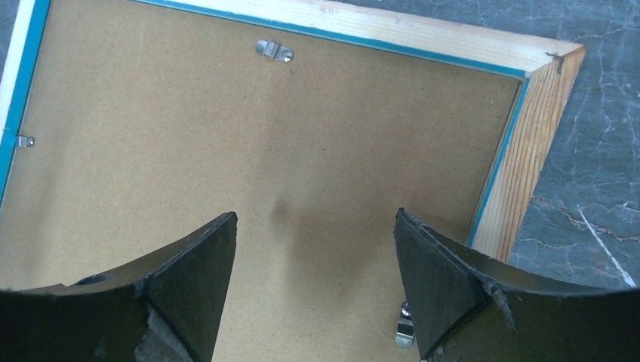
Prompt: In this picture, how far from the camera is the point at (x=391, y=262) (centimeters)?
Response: 16.3

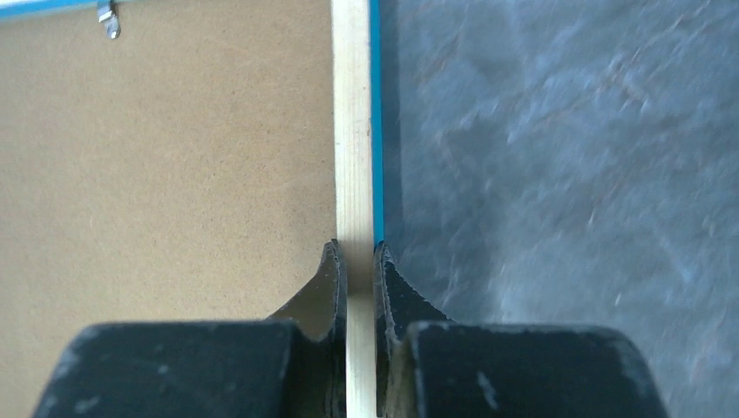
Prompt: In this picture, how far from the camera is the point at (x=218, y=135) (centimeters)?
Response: 17.0

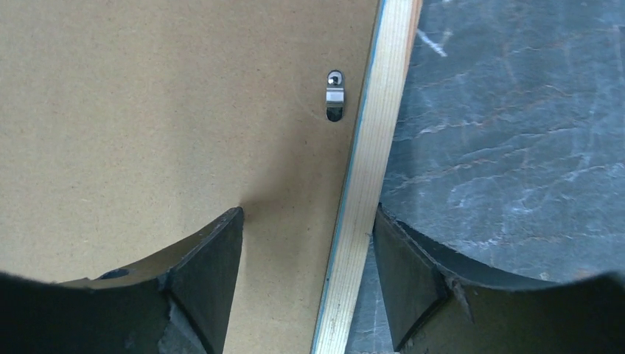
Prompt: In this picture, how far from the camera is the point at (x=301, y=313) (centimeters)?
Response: 17.0

